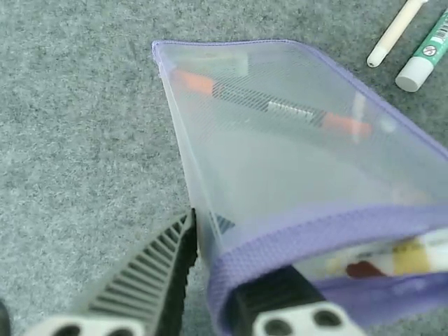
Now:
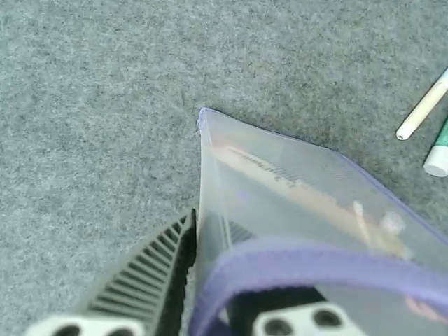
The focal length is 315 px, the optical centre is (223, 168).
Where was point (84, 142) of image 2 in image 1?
[36, 111]
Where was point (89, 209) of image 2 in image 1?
[56, 179]
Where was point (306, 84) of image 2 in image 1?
[267, 16]
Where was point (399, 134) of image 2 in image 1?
[370, 61]
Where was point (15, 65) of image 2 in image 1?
out of view
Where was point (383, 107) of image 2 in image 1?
[352, 32]
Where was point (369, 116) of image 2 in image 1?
[338, 44]
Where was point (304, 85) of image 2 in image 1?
[264, 17]
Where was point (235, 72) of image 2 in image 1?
[187, 12]
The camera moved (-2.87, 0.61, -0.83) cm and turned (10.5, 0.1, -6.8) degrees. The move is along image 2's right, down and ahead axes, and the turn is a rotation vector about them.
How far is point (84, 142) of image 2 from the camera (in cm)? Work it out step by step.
Match in image 1: (36, 111)
Lens distortion: small
With the camera's turn undone = (36, 111) rotated by (-10.5, -0.1, 6.8) degrees = (44, 148)
Shift in x = 44 - 84 = -40 px
Pixels from centre = 44 - 223 = -179 px
Depth = (focal length × move right - pixels from centre × move ahead) / shift = (315 × (-2.87) - (-179) × (-0.83)) / (-40) = (-904.05 - 148.57) / (-40) = -1052.62 / (-40) = 26.3 cm
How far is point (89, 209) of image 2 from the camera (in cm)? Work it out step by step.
Match in image 1: (56, 179)
Lens distortion: small
With the camera's turn undone = (56, 179) rotated by (-10.5, -0.1, 6.8) degrees = (49, 217)
Shift in x = 49 - 89 = -40 px
Pixels from centre = 49 - 223 = -174 px
Depth = (focal length × move right - pixels from centre × move ahead) / shift = (315 × (-2.87) - (-174) × (-0.83)) / (-40) = (-904.05 - 144.42) / (-40) = -1048.47 / (-40) = 26.2 cm
